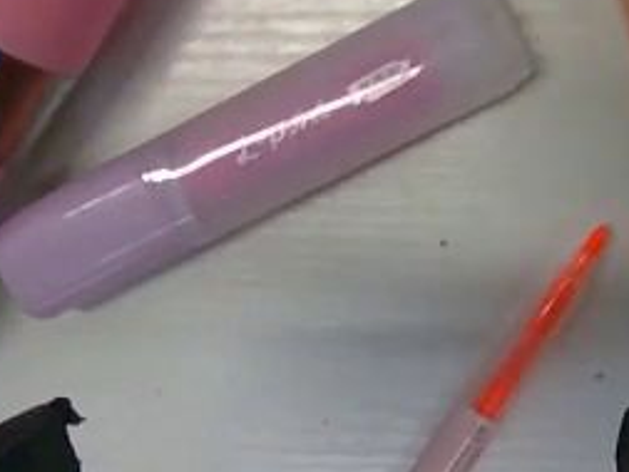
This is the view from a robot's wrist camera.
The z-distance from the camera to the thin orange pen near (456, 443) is 213 millimetres.
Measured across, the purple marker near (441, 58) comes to 24 millimetres.
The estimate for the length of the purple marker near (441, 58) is 116 millimetres.
